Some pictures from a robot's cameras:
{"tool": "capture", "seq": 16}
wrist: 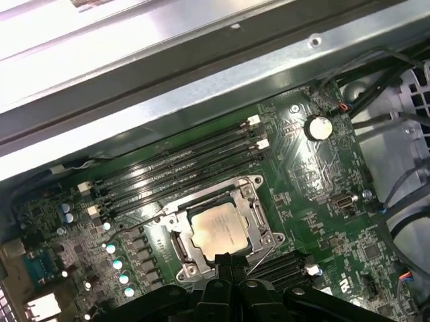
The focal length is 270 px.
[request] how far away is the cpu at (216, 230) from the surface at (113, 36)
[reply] Straight line: 8 inches.
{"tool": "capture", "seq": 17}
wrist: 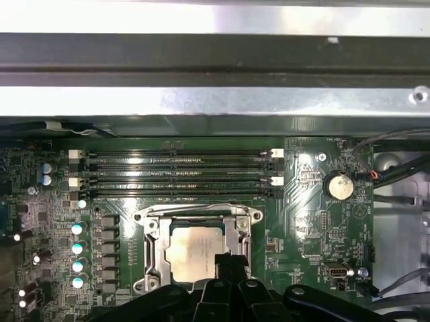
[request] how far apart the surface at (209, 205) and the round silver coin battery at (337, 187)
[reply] I get 4 inches.
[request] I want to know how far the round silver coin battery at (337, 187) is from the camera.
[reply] I'd say 8 inches.
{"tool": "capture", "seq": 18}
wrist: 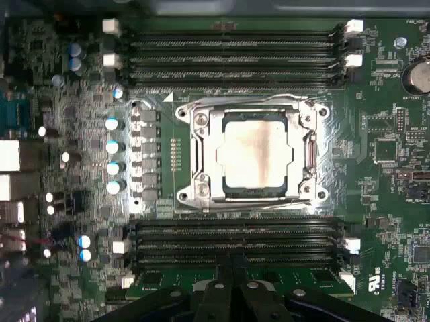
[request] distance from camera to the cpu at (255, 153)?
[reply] Around 7 inches.
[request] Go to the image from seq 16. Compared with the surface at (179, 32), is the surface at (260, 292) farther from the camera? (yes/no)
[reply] No.
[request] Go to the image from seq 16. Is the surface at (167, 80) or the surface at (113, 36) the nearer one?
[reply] The surface at (167, 80), I think.
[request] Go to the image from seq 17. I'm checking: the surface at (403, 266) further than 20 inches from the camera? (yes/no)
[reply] No.
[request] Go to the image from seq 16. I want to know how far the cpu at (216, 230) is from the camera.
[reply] It's about 9 inches away.
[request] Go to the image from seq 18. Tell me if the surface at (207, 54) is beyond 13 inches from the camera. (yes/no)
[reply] No.
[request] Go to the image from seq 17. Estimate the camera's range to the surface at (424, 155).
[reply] Maybe 9 inches.
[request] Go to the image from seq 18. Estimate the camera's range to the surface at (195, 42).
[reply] The depth is 7 inches.
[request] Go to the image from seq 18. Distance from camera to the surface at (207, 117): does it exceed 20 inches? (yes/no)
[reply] No.
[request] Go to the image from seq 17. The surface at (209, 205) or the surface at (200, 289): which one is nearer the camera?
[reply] The surface at (200, 289) is closest.
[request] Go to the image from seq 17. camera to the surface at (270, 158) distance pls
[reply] About 8 inches.
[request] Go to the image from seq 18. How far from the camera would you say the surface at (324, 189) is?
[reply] 8 inches.
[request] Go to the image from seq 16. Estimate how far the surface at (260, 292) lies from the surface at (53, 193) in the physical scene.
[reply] Somewhere around 8 inches.
